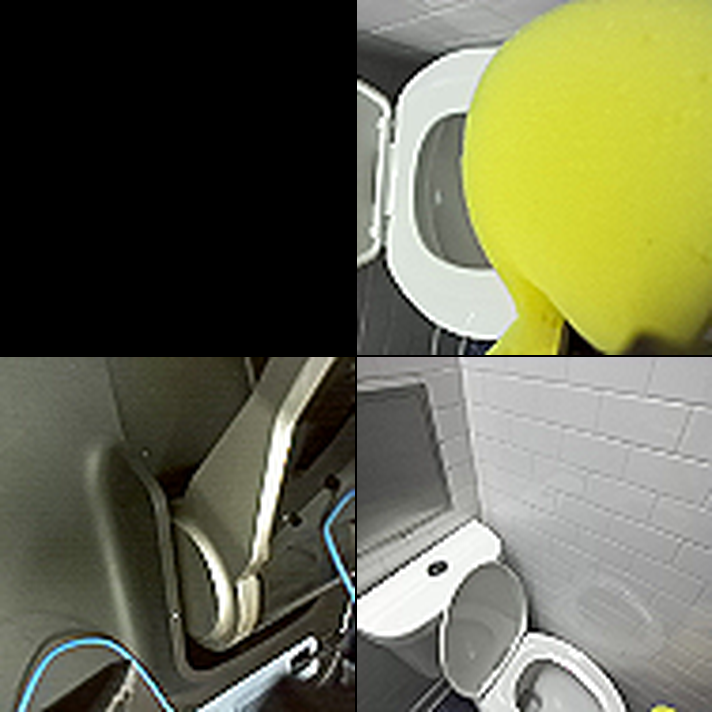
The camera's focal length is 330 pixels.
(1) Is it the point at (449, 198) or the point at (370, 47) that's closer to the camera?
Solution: The point at (449, 198)
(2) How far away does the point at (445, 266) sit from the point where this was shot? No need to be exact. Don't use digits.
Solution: Four hundred seventy millimetres
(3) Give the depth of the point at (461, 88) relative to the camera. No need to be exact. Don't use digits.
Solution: Four hundred sixty-two millimetres
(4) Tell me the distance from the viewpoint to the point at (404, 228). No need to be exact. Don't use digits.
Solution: Five hundred thirty-four millimetres
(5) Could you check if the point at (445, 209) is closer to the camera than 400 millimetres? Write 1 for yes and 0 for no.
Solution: 0
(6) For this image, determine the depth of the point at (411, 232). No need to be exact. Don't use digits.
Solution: Five hundred twenty-four millimetres
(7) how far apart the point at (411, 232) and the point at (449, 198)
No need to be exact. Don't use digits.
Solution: Eighty-three millimetres
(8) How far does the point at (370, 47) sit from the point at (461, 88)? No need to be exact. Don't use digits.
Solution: Three hundred forty-seven millimetres
